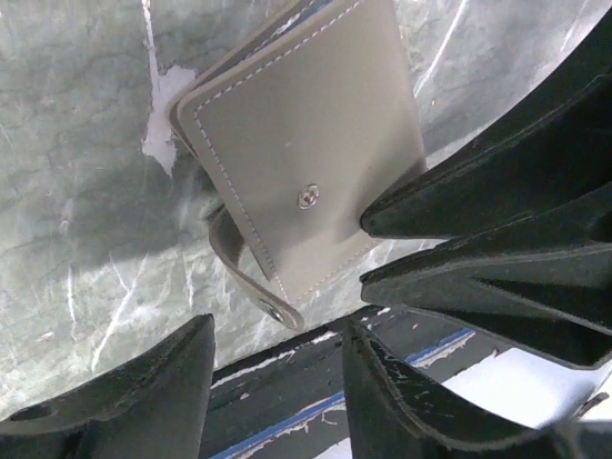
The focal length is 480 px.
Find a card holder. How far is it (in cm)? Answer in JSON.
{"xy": [296, 117], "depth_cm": 14.0}
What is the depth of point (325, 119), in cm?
14.7
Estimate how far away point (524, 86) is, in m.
0.221
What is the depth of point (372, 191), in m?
0.182
